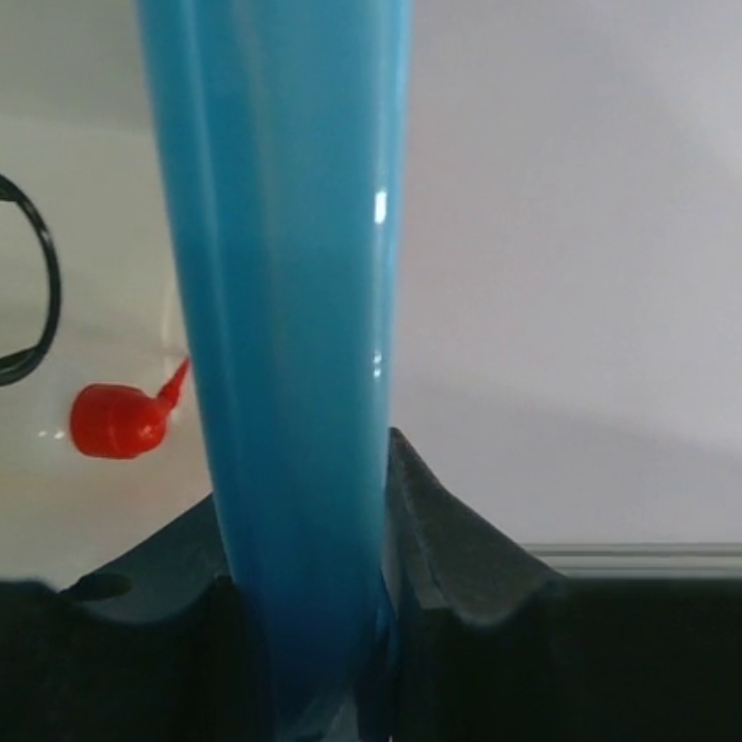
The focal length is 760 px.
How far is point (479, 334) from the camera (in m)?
0.817
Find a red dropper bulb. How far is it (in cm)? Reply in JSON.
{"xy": [117, 417], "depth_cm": 33.5}
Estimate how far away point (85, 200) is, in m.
0.393
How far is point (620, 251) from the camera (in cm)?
71.9
